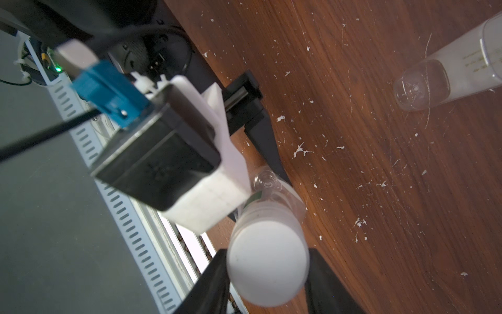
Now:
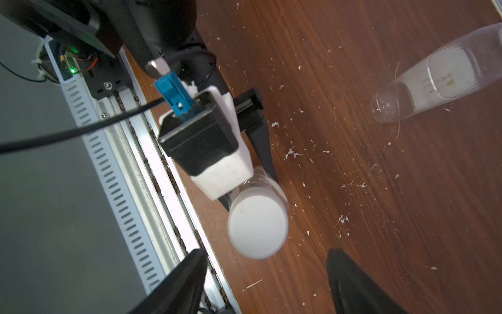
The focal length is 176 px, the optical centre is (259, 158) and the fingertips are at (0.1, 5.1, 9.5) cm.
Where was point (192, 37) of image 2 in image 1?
[160, 20]
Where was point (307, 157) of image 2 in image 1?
[319, 155]
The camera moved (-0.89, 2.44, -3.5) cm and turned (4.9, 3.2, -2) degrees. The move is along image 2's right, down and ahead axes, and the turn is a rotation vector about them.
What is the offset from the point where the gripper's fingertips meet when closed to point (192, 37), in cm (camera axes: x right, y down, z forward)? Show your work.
Same point in image 1: (160, 20)
Lens distortion: small
With the camera's turn undone = (160, 20) rotated by (-4.9, -3.2, 2) degrees = (158, 36)
Disparity in x = 158 − 192 = -34 px
Pixels from centre = 158 − 259 = -101 px
Depth = (focal length × move right − pixels from centre × move ahead) / disparity = (176 × (-0.89) − (-101) × (-3.5)) / (-34) = (-156.64 − 353.5) / (-34) = -510.14 / (-34) = 15.0 cm
Right of the camera ≈ -5.8 cm
Down from the camera ≈ -9.6 cm
Offset = (right, down, depth) − fingertips = (-5.8, -9.6, 15.0) − (0.1, 5.1, 9.5) = (-5.9, -14.7, 5.5) cm
Would the fingertips close on that exact spot? no
